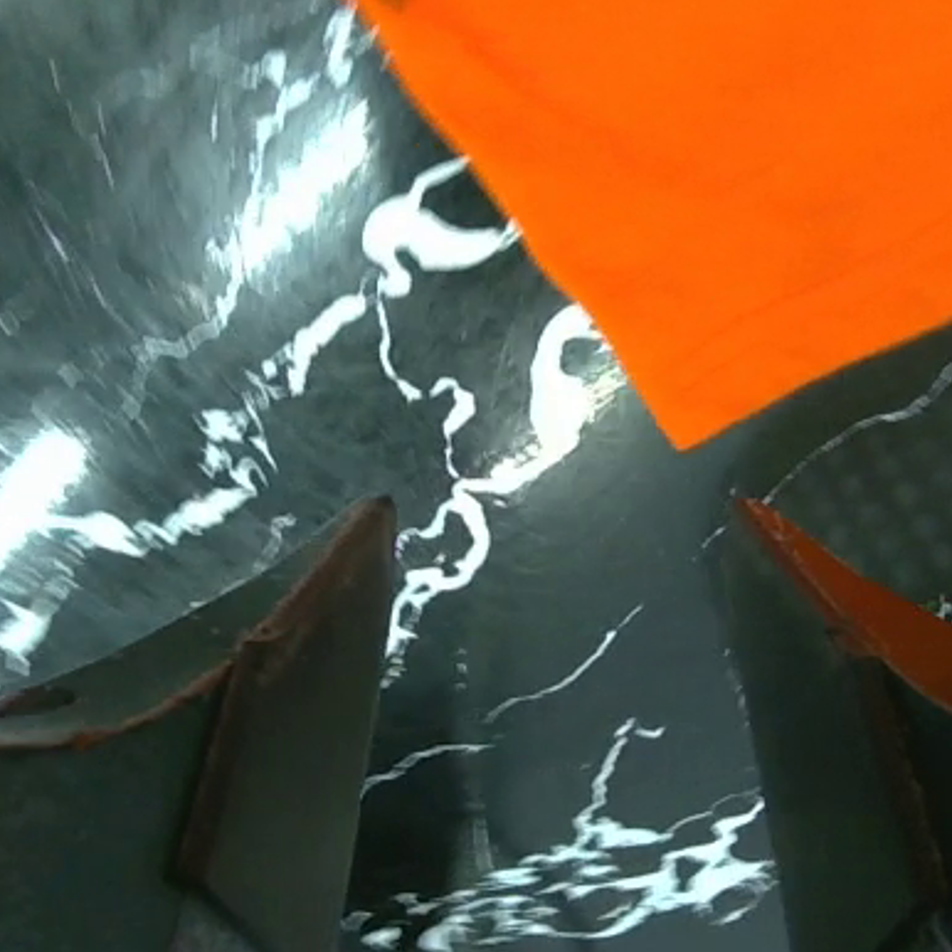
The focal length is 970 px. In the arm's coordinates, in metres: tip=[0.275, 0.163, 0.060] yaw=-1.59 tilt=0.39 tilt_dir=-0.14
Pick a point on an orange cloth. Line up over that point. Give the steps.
Orange cloth: pixel (800, 65)
Going straight down, the gripper lands at: (545, 360)
Gap right in the picture ≈ 0.046 m
Gap up in the picture ≈ 0.058 m
Picture right, in the arm's axes = (cos(yaw), sin(yaw)) = (cos(-1.59), sin(-1.59)) = (-0.019, -1.000)
Picture up, in the arm's axes = (-sin(yaw), cos(yaw)) = (1.000, -0.019)
Move = gap right × picture right + gap up × picture up = 0.046 × (-0.019, -1.000) + 0.058 × (1.000, -0.019) = (0.057, -0.047) m
New position = tip + move = (0.275, 0.163) + (0.057, -0.047) = (0.332, 0.116) m
Distance to move = √(0.057² + (-0.047)²) = 0.074 m
Already lined up (within 0.02 m)? 0.074 ≥ 0.02, so no
